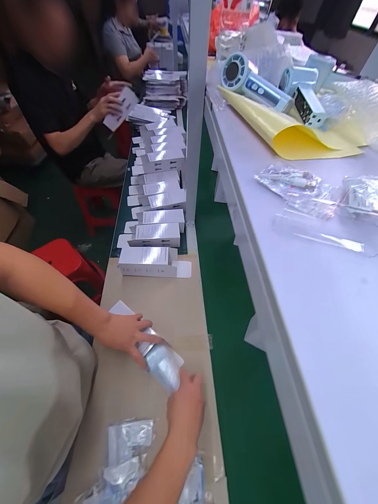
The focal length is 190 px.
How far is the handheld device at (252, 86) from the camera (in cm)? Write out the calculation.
Endpoints: (226, 59), (286, 113)
Real span: about 15.3 cm
Apparent span = sqrt((286 - 226)^2 + (113 - 59)^2) = 81 px
Distance = focal length * real span / apparent span = 190 * 15.3 / 81 = 35.9 cm
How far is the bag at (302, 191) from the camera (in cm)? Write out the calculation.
Endpoints: (254, 176), (337, 206)
Real span: about 11.4 cm
Apparent span = sqrt((337 - 254)^2 + (206 - 176)^2) = 88 px
Distance = focal length * real span / apparent span = 190 * 11.4 / 88 = 24.6 cm
